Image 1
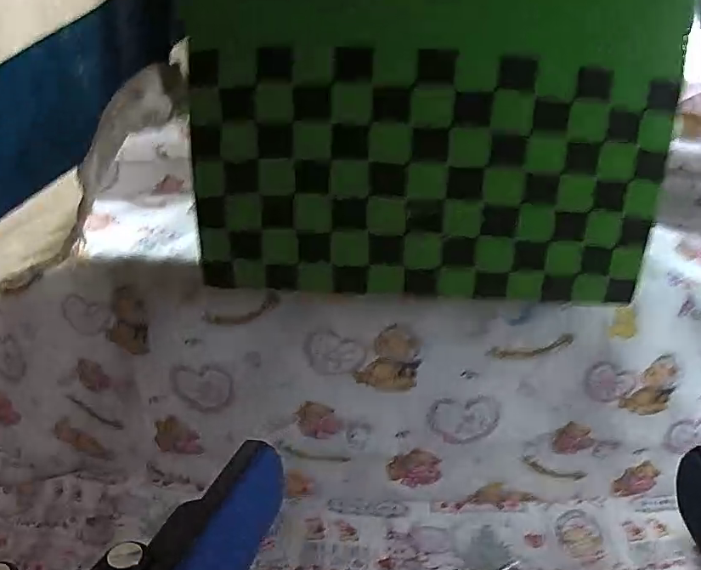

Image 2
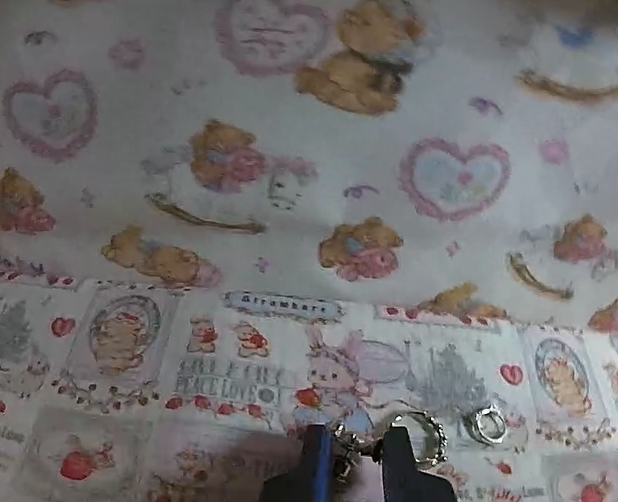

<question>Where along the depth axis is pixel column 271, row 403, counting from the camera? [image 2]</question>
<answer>Estimated at 135 millimetres.</answer>
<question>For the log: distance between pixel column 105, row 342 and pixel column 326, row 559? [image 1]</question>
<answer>Roughly 156 millimetres in a straight line.</answer>
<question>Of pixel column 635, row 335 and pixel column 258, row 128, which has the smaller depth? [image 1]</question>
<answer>Pixel column 258, row 128 is closer.</answer>
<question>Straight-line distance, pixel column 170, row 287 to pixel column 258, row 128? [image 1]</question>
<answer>Straight line: 95 millimetres.</answer>
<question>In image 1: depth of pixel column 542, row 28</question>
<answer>It's 144 millimetres away.</answer>
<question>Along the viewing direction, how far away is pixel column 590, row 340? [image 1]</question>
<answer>Approximately 218 millimetres.</answer>
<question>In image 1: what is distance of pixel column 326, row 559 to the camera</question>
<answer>It's 237 millimetres away.</answer>
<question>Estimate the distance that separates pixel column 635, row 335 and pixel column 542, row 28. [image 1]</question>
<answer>Straight line: 147 millimetres.</answer>
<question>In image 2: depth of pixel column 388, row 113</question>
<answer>The depth is 122 millimetres.</answer>
